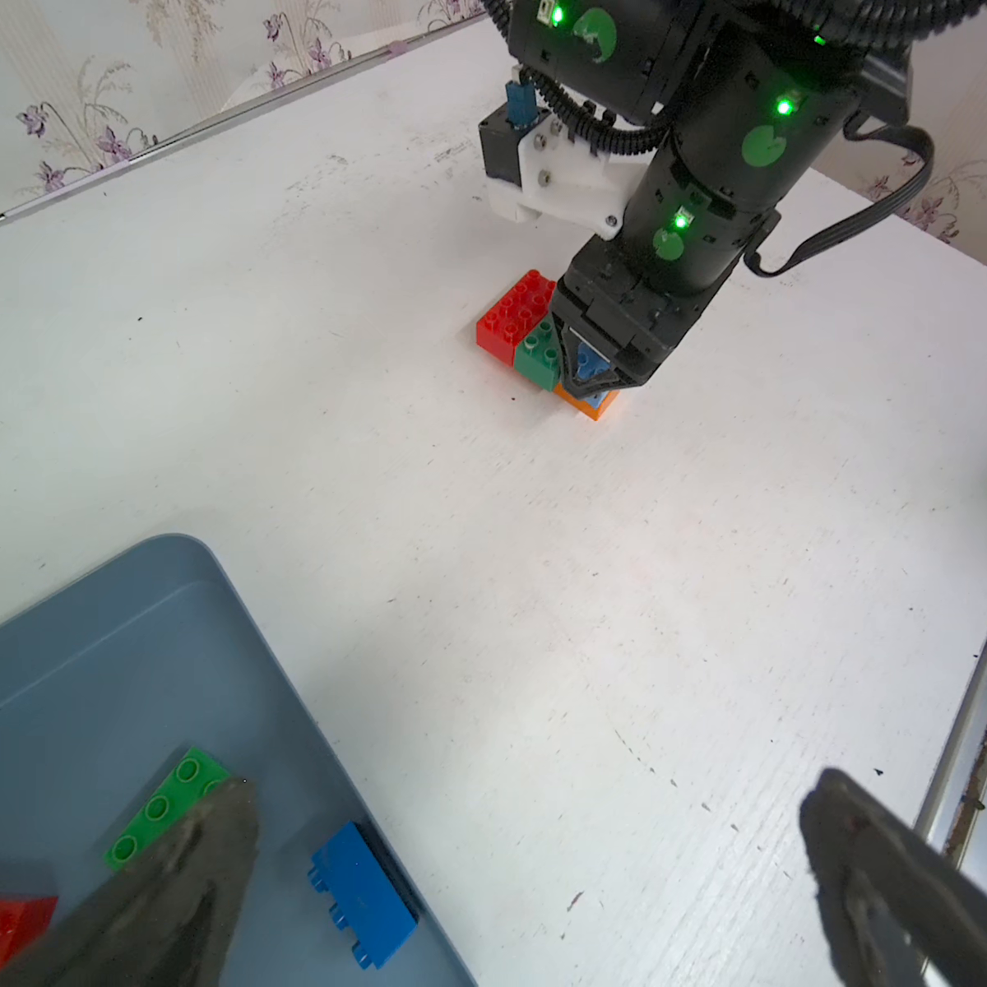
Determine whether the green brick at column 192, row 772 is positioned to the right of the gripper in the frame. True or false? False
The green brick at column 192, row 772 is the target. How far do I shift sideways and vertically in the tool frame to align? 15.4 cm left / 13.1 cm down
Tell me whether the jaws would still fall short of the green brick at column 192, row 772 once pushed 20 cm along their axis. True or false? False
